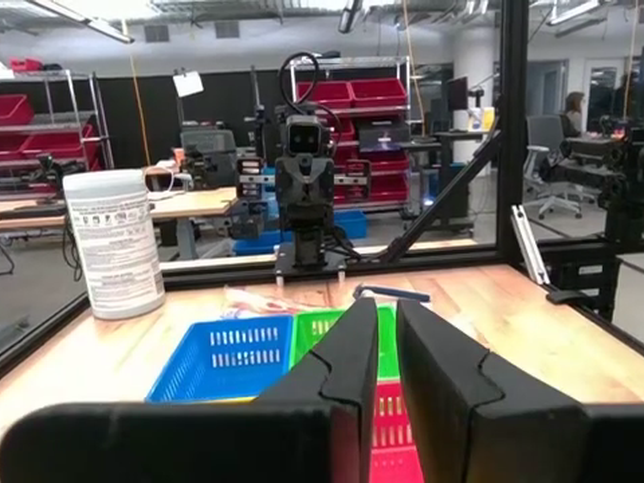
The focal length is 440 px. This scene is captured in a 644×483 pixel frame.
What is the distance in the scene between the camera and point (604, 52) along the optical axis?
4.676m

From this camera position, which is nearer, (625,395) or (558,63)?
(625,395)

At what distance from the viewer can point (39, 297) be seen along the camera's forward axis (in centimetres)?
337.1

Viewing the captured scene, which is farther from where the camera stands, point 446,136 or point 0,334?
point 446,136

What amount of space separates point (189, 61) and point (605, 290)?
508.2 centimetres

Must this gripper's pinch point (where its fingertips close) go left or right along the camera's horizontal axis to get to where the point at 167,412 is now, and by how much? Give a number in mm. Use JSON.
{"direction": "left", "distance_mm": 29}

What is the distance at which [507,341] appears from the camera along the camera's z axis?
502 millimetres

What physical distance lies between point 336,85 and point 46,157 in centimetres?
284.1

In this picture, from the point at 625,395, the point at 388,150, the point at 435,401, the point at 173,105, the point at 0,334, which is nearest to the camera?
the point at 435,401

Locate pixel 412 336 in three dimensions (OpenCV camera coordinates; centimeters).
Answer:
(1.8, 1.9, 8.7)

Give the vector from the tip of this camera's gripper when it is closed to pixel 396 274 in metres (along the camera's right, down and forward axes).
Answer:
(0.115, 0.038, 0.648)

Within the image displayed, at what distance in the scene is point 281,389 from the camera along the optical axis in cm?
6.3

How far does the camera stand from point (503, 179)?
2.437 feet

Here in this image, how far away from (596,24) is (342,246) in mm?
5467

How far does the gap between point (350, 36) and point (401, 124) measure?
54.09 inches

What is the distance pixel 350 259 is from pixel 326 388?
0.725 m

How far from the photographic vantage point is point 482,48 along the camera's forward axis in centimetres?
474.5

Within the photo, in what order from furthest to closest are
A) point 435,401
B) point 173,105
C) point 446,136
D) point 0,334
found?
point 173,105, point 446,136, point 0,334, point 435,401

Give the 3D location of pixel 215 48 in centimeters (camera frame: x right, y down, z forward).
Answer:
(-118.5, -215.1, 493.9)

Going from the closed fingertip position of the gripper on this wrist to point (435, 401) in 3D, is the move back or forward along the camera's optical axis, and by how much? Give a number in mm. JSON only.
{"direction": "back", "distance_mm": 34}

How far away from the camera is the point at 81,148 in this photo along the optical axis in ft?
14.798

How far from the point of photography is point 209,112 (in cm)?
479.0

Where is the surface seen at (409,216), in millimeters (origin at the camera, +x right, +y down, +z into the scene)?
(892, -249, 4351)

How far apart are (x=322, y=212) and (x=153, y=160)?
14.780 ft

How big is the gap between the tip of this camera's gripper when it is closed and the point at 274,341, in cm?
39.6

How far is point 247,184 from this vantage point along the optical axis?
0.591m

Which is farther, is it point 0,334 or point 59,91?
point 59,91
